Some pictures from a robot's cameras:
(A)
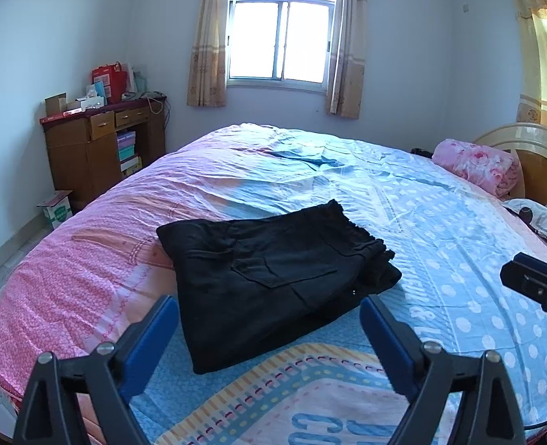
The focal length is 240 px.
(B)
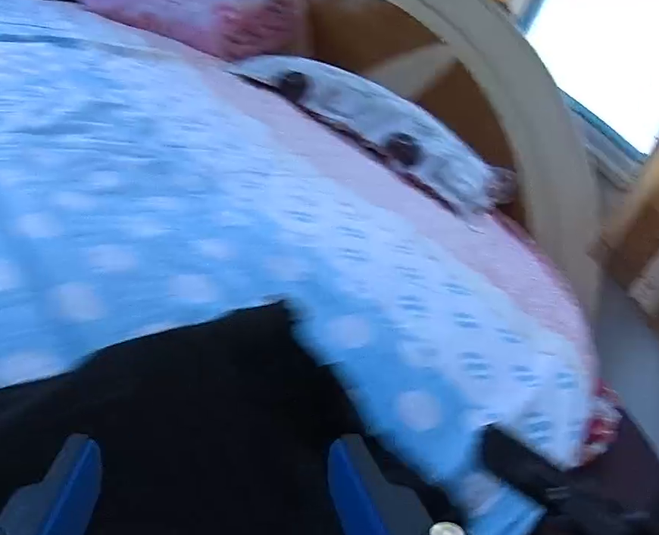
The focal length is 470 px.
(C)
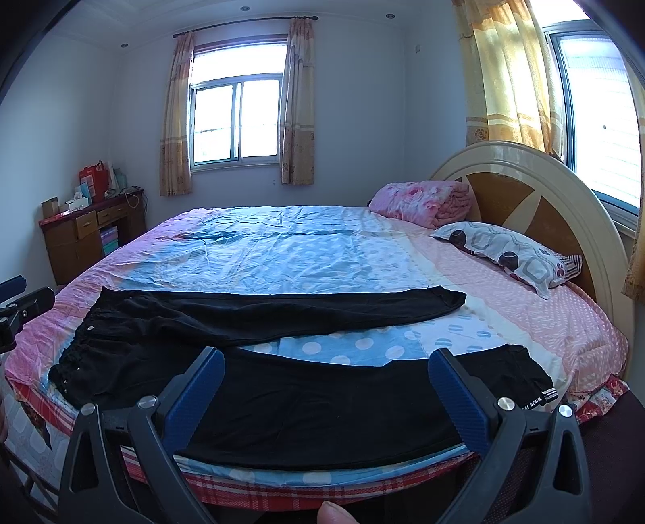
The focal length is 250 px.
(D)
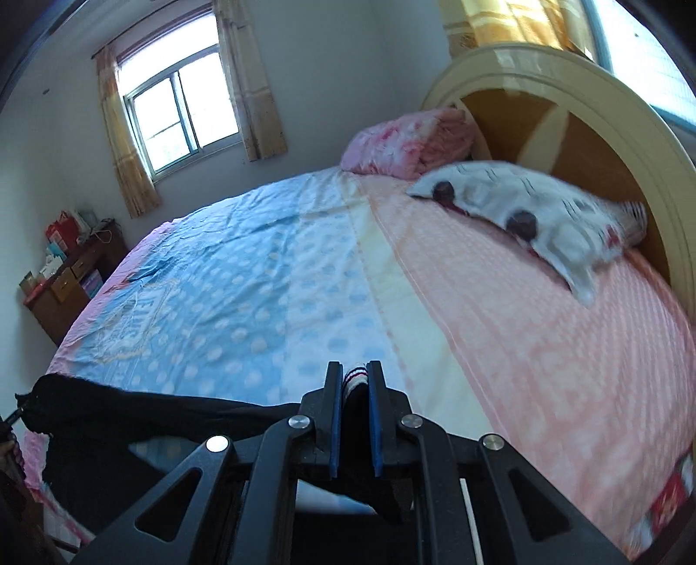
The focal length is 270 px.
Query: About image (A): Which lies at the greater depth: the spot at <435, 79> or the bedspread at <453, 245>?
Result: the spot at <435, 79>
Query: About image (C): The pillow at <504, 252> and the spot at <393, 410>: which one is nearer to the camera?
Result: the spot at <393, 410>
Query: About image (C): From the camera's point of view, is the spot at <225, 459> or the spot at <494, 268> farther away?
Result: the spot at <494, 268>
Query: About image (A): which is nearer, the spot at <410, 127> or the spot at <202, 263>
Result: the spot at <202, 263>
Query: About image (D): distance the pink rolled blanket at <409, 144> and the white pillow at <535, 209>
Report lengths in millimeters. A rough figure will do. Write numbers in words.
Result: six hundred nineteen millimetres
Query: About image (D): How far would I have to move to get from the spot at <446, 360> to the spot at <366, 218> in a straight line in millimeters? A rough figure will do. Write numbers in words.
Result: four hundred ninety-four millimetres
